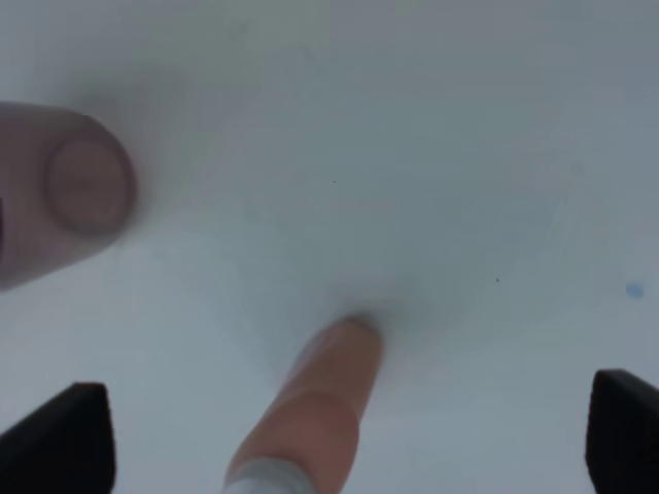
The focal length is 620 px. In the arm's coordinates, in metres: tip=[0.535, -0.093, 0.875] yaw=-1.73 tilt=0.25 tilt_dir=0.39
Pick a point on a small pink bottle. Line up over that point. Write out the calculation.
Small pink bottle: at (74, 221)
Where the gripper would land: (383, 260)
Gap right in the picture ~ -0.115 m
Gap up in the picture ~ 0.022 m
Picture right, in the arm's axes = (cos(yaw), sin(yaw)) = (cos(-1.73), sin(-1.73)) = (-0.159, -0.987)
Picture up, in the arm's axes = (-sin(yaw), cos(yaw)) = (0.987, -0.159)
Move = gap right * picture right + gap up * picture up = -0.115 * (-0.159, -0.987) + 0.022 * (0.987, -0.159) = (0.040, 0.110) m
New position = tip + move = (0.535, -0.093) + (0.040, 0.110) = (0.575, 0.017) m
Length of the move = sqrt(0.040**2 + 0.110**2) = 0.117 m
Already lined up (within 0.02 m)? 0.117 >= 0.02, so no
